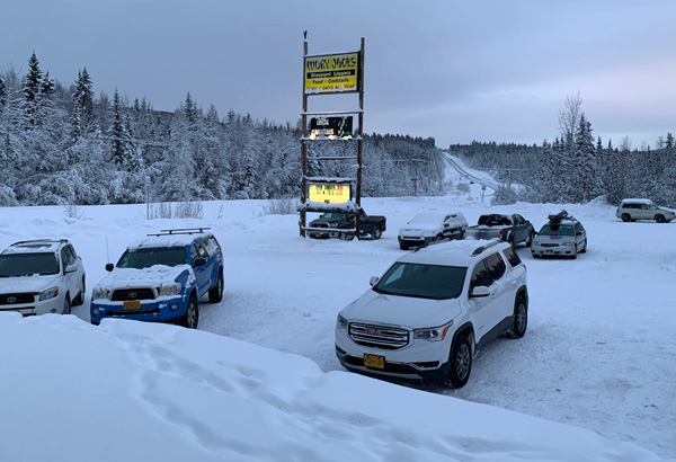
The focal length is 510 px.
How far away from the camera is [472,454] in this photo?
414 cm

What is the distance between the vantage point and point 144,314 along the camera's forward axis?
949 cm

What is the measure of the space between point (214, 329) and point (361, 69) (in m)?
18.6

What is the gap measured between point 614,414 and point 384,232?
2710 centimetres

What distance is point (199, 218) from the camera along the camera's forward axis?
3497 centimetres

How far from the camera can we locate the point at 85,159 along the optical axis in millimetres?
52531

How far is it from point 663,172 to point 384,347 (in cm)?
7678

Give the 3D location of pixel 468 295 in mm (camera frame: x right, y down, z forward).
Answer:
(1948, 970, 7699)

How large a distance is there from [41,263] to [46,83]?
58.9m

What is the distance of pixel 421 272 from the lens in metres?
8.55

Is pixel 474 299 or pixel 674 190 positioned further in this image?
pixel 674 190

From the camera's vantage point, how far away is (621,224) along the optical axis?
3509 centimetres

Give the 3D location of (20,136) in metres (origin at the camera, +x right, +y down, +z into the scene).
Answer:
(-29.15, -8.65, 47.28)

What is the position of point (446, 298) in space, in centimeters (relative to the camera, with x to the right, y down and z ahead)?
(161, 100, 764)

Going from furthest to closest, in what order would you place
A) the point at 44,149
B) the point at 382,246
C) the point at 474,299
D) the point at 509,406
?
the point at 44,149, the point at 382,246, the point at 474,299, the point at 509,406

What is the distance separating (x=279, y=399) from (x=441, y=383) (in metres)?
2.75

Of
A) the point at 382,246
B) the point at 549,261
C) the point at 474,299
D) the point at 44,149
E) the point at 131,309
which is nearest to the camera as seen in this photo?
the point at 474,299

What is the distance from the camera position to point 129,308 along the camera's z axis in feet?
31.0

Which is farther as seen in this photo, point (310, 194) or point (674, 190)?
point (674, 190)

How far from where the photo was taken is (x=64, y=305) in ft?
36.4

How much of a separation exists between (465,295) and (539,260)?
14166 millimetres

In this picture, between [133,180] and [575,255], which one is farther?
[133,180]

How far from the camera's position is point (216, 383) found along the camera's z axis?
5.55 m
